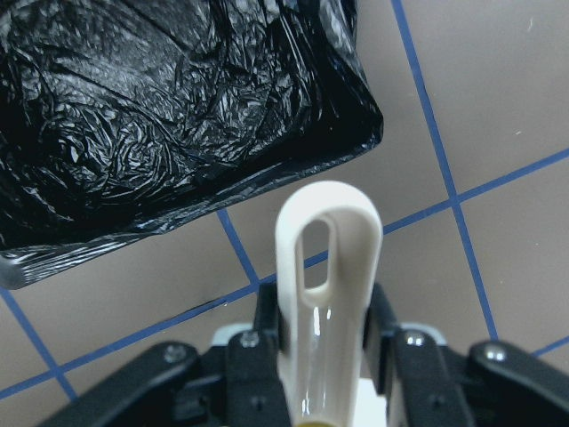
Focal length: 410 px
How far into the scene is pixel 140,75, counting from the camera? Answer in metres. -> Approximately 0.403 metres.
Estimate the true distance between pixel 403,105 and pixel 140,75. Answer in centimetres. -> They're about 27.4 centimetres apart.
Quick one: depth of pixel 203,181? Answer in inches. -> The camera is 16.6 inches from pixel 203,181.
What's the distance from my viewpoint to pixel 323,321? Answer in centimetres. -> It's 16.0 centimetres away.
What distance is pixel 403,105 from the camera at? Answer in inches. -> I'd estimate 17.6 inches.
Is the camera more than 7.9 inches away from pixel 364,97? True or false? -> True.
